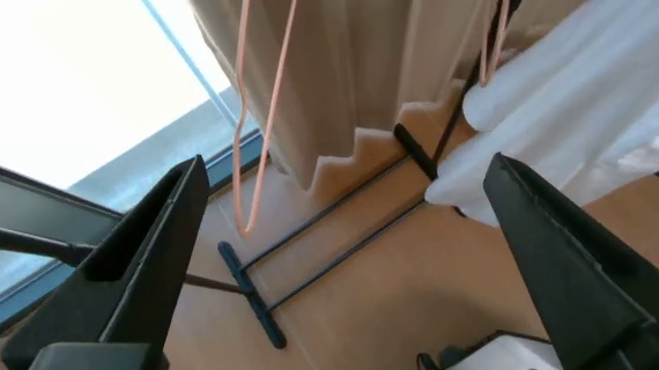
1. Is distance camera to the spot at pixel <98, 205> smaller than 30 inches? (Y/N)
N
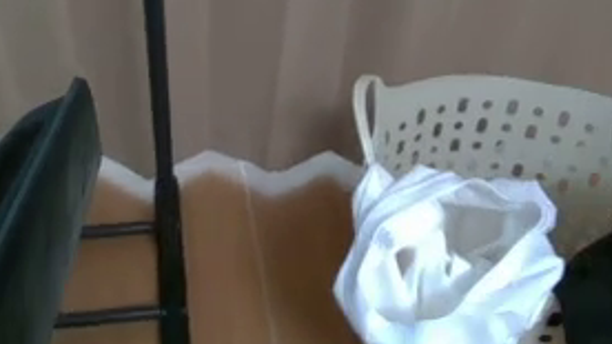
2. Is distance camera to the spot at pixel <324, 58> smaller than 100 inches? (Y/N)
Y
